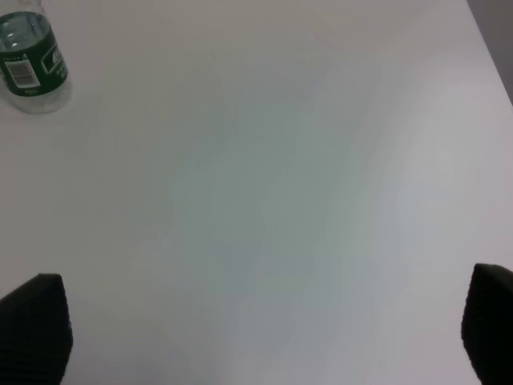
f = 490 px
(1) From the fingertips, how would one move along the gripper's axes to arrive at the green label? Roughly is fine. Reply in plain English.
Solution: 7 inches to the left, 1 inch up and 12 inches forward to reach the green label.
